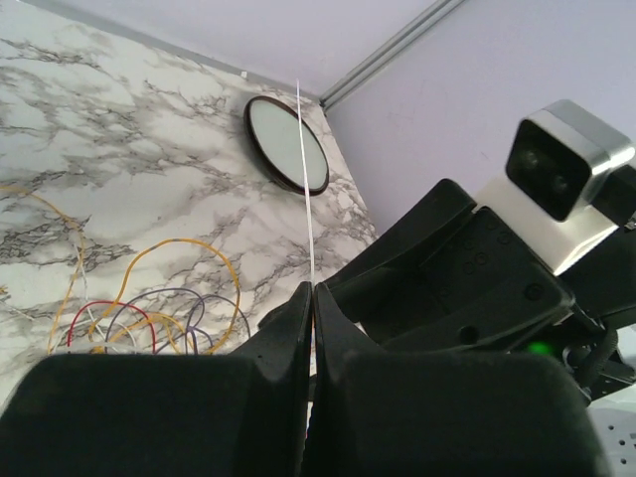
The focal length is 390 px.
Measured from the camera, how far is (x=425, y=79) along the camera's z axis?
2.813 ft

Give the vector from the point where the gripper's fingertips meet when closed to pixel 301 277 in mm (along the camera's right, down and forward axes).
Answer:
(-19, 41, 461)

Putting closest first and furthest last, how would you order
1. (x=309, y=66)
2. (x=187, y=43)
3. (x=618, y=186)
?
(x=618, y=186)
(x=187, y=43)
(x=309, y=66)

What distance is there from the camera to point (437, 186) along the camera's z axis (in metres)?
0.204

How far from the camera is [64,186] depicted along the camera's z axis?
393mm

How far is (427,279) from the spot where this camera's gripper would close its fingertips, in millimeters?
82

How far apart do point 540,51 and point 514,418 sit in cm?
88.6

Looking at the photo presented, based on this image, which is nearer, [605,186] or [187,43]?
[605,186]

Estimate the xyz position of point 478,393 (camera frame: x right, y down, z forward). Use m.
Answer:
(0.013, 0.013, 0.032)

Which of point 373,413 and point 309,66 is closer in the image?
point 373,413

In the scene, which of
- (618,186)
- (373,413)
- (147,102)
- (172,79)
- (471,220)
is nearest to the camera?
(373,413)

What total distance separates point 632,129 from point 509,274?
695mm

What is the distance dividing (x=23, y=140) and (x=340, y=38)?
24.95 inches

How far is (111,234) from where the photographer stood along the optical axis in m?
0.410

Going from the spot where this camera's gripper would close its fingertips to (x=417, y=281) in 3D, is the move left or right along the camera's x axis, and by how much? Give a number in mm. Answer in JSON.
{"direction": "right", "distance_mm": 59}

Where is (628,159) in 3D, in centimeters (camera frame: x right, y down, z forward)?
(12.6, -3.3, 15.6)

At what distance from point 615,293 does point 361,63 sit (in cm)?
84.2

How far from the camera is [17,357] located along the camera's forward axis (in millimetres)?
308

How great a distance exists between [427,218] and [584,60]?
0.718 meters

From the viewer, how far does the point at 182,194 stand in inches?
19.80

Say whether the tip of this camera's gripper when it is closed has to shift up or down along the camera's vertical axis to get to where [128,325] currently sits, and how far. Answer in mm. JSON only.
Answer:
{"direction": "down", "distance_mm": 67}

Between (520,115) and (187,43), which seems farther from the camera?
(520,115)

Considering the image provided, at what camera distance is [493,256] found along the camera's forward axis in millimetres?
184

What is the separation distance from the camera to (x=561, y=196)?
0.164 m

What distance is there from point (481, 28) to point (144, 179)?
718 mm

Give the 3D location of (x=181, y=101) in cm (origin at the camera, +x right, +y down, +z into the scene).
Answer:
(-20.2, -20.5, 57.4)

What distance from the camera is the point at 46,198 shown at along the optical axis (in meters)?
0.375
